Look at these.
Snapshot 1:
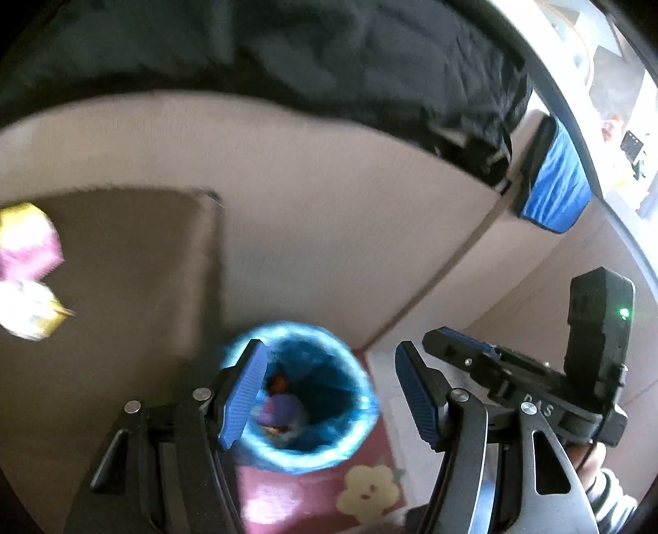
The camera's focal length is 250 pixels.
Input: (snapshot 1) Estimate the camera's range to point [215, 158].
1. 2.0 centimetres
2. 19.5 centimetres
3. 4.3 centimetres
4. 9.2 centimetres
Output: 2. 19.5 centimetres
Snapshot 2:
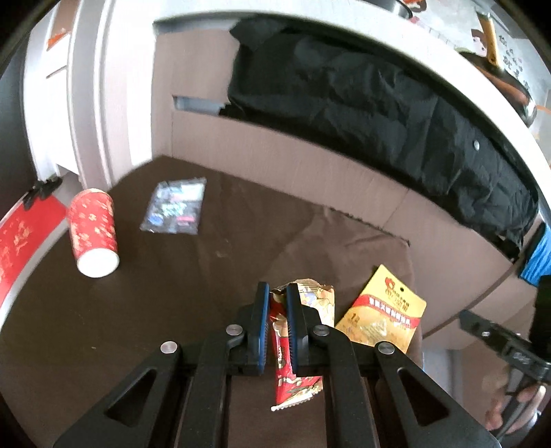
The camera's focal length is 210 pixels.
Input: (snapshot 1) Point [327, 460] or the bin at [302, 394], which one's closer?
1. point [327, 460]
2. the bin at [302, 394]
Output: 1. point [327, 460]
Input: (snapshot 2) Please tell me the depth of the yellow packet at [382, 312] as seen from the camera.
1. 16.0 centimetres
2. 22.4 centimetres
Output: 2. 22.4 centimetres
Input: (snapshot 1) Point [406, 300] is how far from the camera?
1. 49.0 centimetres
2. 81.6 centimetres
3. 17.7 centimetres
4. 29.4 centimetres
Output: 1. 49.0 centimetres
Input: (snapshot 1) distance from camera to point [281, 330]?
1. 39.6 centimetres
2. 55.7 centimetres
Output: 1. 39.6 centimetres
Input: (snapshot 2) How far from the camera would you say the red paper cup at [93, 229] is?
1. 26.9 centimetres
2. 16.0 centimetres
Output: 2. 16.0 centimetres
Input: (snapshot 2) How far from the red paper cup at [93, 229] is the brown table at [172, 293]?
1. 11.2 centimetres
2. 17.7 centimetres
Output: 1. 11.2 centimetres
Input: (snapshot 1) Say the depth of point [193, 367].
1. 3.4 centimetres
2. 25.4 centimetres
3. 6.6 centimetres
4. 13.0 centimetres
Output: 4. 13.0 centimetres
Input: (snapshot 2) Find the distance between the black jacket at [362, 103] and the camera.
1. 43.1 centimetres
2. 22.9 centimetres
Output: 2. 22.9 centimetres
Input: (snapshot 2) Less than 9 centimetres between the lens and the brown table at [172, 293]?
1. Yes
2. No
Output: 2. No
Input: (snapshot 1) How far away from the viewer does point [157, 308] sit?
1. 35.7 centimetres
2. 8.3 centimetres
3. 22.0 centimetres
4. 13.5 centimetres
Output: 4. 13.5 centimetres
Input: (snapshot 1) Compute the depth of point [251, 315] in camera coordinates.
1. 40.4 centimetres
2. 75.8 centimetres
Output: 1. 40.4 centimetres
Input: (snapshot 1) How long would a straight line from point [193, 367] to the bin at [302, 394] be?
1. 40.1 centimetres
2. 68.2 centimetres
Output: 1. 40.1 centimetres
